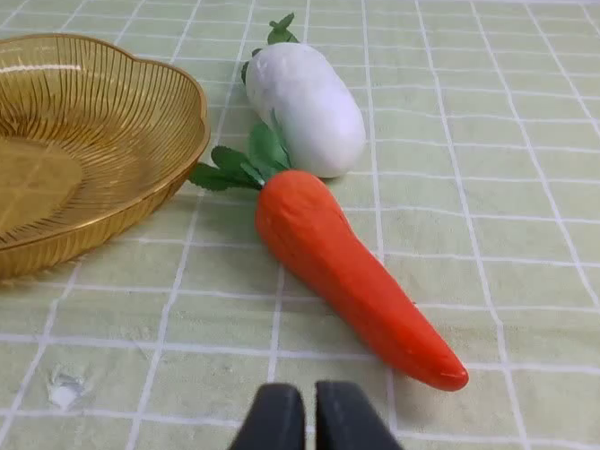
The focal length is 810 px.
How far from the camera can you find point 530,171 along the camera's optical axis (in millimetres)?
479

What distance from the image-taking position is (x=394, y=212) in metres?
0.437

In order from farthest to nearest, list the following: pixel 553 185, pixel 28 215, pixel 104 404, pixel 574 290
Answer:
pixel 553 185
pixel 28 215
pixel 574 290
pixel 104 404

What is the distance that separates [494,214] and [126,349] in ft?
0.693

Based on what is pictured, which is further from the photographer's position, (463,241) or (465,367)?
(463,241)

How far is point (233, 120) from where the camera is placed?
0.525m

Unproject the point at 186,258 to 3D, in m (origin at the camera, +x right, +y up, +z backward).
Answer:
(-0.056, -0.016, -0.395)

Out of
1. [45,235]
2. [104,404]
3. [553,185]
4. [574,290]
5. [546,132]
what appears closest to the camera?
[104,404]

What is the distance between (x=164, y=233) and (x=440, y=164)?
17.3cm

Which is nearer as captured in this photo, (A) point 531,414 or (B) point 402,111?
(A) point 531,414

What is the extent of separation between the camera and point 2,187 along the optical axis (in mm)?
442

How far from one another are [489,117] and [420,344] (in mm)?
266

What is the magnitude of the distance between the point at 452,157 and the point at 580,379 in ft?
0.619

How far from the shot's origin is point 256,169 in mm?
415

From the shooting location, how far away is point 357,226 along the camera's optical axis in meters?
0.424

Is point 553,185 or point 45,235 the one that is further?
point 553,185

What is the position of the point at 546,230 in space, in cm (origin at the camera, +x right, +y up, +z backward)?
(12.8, -0.3, -42.7)

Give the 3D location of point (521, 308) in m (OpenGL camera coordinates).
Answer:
(0.101, -0.038, -0.372)

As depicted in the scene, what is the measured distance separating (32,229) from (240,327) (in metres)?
0.129

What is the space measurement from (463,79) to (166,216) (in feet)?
0.882

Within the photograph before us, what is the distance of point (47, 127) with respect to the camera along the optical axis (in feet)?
1.621

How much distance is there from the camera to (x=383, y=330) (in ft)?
1.064

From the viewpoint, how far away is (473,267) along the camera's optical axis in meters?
0.398
